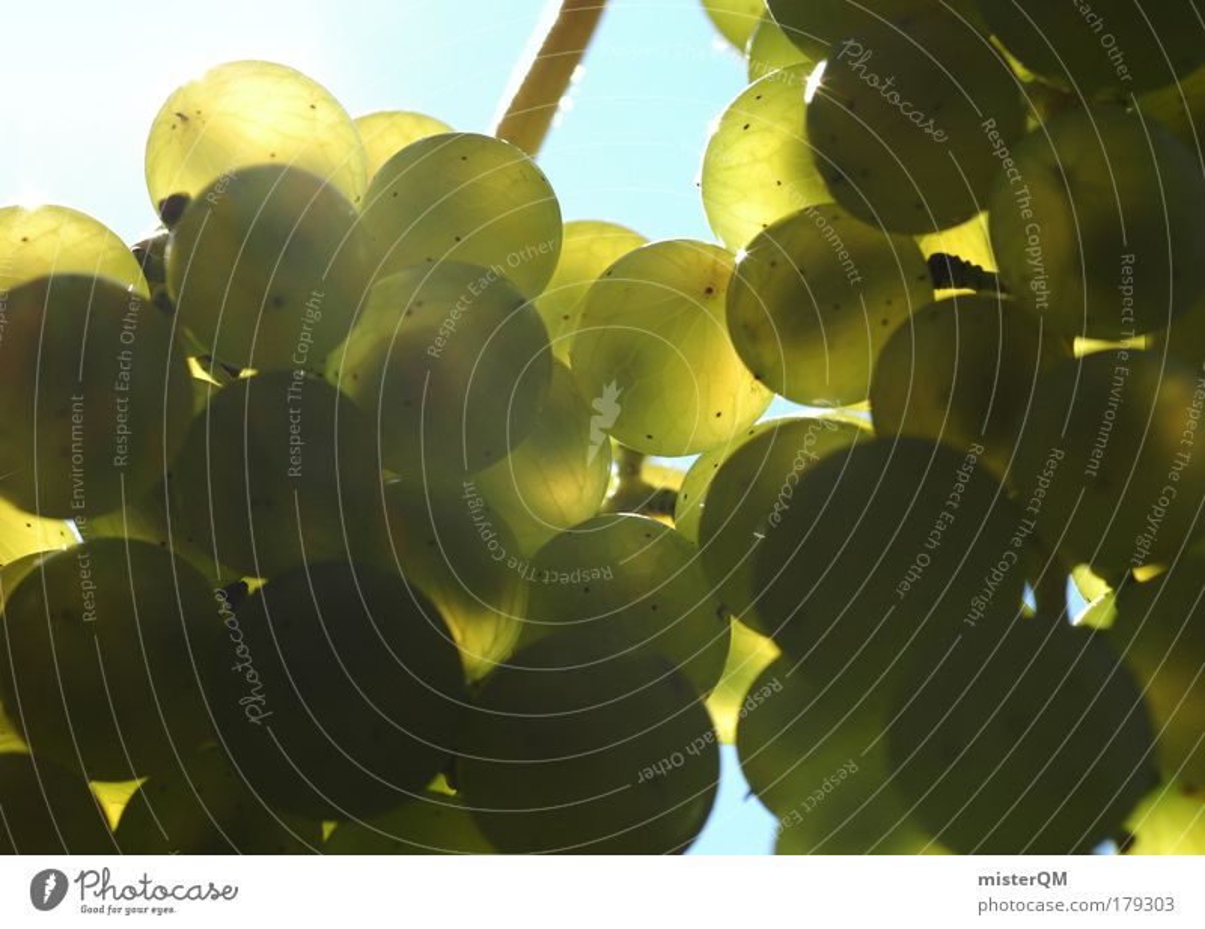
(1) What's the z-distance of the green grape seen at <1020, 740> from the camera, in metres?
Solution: 0.108 metres.
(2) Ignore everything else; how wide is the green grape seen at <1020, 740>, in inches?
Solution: 0.7 inches.
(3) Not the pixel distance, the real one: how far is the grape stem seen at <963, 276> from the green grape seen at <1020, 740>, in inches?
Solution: 1.3 inches.
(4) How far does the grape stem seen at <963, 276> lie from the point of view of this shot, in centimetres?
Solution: 11.3 centimetres.
